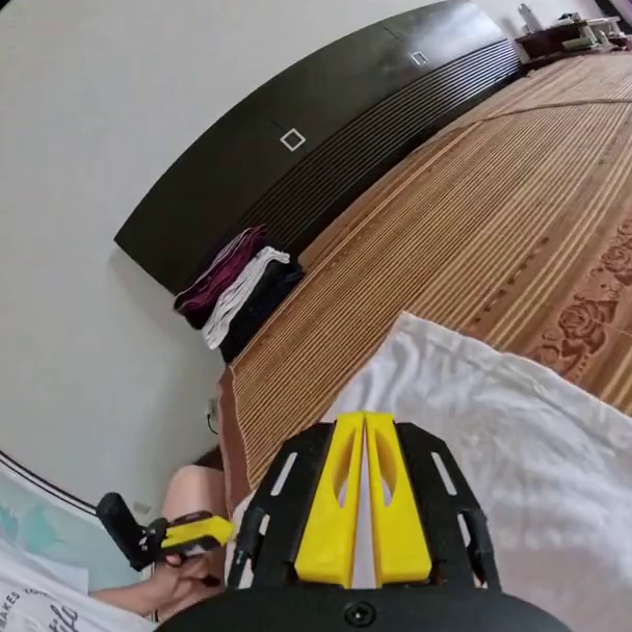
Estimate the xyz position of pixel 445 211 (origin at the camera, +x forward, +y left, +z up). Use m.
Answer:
(0.501, -0.230, 0.203)

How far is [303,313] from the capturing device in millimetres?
648

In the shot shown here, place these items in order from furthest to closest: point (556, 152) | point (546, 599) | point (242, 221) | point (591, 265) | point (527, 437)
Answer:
point (242, 221), point (556, 152), point (591, 265), point (527, 437), point (546, 599)

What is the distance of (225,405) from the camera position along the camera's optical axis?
64.9cm

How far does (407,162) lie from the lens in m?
0.99

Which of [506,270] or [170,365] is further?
[170,365]

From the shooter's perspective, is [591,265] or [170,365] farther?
[170,365]

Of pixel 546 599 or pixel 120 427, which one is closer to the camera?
pixel 546 599

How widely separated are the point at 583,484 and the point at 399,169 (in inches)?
43.55

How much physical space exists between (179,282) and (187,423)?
0.74 meters

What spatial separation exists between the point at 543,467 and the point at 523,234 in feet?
0.98

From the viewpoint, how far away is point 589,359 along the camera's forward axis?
0.542 ft

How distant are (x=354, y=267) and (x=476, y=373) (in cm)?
41.1

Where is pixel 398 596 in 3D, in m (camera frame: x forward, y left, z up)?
(0.035, -0.013, -0.050)

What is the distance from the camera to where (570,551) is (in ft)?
0.30

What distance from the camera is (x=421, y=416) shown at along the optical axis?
25.3 cm

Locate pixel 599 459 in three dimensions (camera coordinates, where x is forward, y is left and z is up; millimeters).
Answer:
(114, -182, -84)

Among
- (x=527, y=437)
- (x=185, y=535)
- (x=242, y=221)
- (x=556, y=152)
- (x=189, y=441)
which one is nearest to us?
(x=527, y=437)

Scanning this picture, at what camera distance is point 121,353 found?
1.28 meters

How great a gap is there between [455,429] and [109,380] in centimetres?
161.6

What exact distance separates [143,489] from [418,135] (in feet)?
7.93

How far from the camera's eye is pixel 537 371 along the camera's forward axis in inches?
7.50

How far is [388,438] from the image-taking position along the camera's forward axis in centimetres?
9.1
